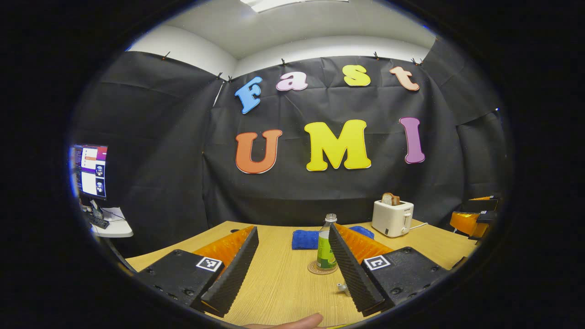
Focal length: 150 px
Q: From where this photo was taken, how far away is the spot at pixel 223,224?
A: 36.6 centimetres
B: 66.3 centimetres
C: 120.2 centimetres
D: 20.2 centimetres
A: B
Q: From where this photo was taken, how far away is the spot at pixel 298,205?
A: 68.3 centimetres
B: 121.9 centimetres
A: A
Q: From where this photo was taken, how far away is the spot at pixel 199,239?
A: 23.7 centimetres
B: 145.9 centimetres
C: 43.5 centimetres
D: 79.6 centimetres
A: C
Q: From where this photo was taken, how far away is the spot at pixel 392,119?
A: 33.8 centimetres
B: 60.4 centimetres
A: B
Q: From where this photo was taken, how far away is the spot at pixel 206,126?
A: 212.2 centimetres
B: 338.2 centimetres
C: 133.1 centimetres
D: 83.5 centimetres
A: D
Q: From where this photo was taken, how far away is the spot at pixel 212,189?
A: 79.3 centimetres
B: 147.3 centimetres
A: A
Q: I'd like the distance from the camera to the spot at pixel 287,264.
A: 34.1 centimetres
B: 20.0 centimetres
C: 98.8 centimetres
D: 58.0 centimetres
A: A
